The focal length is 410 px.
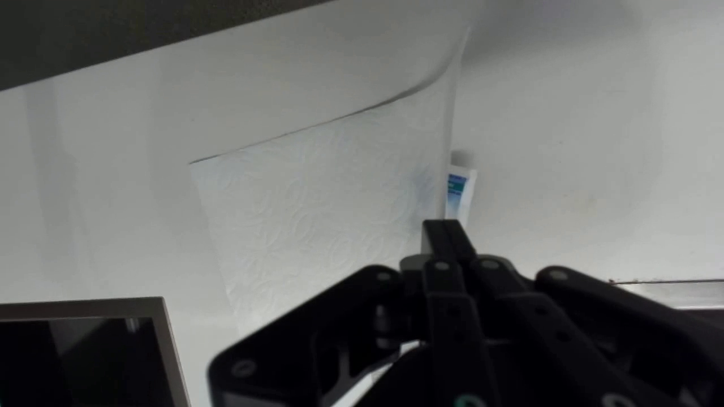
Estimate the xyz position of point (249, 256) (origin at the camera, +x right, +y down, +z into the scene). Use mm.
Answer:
(-93, 41, 333)

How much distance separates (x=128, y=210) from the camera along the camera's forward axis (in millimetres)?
361

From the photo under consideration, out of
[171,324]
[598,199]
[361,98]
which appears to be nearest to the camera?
[598,199]

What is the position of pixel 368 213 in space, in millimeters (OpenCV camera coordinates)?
(2, 6, 295)

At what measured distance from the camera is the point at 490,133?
260 millimetres

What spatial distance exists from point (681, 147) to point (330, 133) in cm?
21.1

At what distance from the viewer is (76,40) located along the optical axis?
135.4 centimetres

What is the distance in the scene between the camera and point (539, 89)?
247 millimetres

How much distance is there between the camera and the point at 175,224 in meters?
0.349

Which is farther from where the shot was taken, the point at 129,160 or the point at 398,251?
the point at 129,160

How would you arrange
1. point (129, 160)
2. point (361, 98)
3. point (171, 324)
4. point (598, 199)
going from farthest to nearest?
point (171, 324), point (129, 160), point (361, 98), point (598, 199)

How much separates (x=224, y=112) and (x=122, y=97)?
0.097m

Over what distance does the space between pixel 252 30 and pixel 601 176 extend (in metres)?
0.249

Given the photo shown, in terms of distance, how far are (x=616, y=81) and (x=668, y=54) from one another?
27mm

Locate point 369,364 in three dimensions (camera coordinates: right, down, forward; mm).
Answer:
(1, 45, 118)

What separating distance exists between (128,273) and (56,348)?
5.63 inches

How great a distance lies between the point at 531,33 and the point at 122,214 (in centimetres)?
35.0

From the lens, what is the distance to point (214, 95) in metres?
0.313

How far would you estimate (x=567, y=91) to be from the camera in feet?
0.797

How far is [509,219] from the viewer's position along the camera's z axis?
267 millimetres

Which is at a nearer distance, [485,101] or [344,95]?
[485,101]

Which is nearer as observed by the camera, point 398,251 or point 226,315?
point 398,251

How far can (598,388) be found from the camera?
0.072 meters
